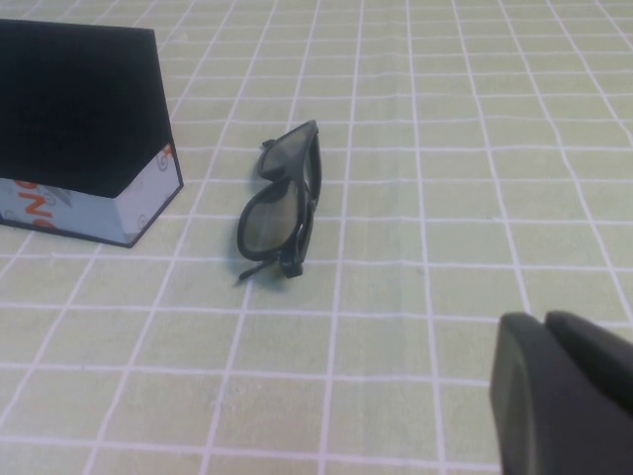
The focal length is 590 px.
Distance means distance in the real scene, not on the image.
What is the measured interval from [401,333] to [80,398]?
15.8 cm

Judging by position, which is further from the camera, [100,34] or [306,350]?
[100,34]

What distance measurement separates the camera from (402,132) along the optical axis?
17.84 inches

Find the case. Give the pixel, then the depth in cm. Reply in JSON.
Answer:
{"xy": [84, 129], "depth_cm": 38.0}

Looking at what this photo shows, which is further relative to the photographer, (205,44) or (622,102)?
(205,44)

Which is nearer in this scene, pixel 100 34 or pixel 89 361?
pixel 89 361

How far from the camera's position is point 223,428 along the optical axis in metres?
0.27

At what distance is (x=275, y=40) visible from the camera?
0.59m

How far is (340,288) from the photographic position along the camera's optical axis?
0.33 metres

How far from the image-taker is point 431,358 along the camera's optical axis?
0.29m

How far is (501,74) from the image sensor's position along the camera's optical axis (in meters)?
0.52

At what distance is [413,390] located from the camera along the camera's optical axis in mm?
278

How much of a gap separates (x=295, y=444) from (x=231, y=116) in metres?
0.30

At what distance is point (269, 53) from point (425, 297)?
1.114 ft

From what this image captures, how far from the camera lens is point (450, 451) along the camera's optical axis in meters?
0.25

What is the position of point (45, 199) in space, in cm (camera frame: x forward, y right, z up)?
(35.8, -15.7, 2.7)

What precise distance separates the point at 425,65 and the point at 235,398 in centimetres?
37.6

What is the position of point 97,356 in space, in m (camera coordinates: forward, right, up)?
(0.299, -0.105, -0.056)
